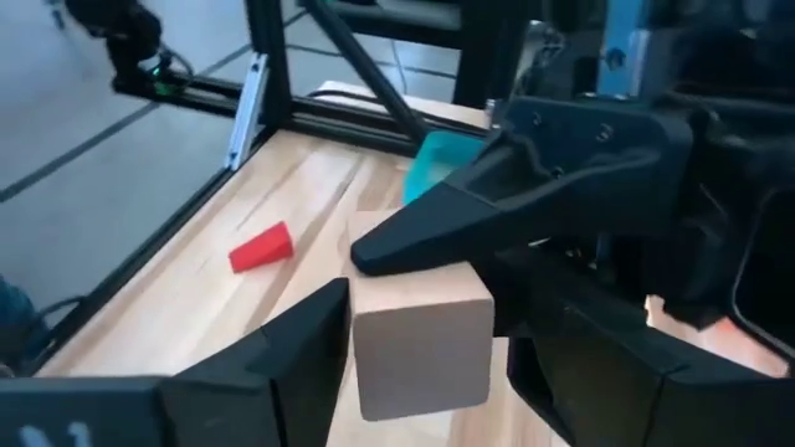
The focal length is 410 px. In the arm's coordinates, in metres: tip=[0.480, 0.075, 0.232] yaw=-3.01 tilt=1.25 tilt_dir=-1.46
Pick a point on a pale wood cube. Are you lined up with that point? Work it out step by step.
Pale wood cube: pixel (421, 335)
Going straight down, the gripper lands at: (440, 294)
Gap right in the picture ≈ -0.006 m
Gap up in the picture ≈ -0.018 m
Picture right, in the arm's axes = (cos(yaw), sin(yaw)) = (cos(-3.01), sin(-3.01)) = (-0.991, -0.131)
Picture up, in the arm's axes = (-sin(yaw), cos(yaw)) = (0.131, -0.991)
Move = gap right * picture right + gap up * picture up = -0.006 * (-0.991, -0.131) + (-0.018) * (0.131, -0.991) = (0.004, 0.019) m
Target = tip + move = (0.480, 0.075) + (0.004, 0.019) = (0.484, 0.094) m
Distance to move = sqrt(0.004^2 + 0.019^2) = 0.019 m
Lined up (within 0.02 m)? 0.019 < 0.02, so yes
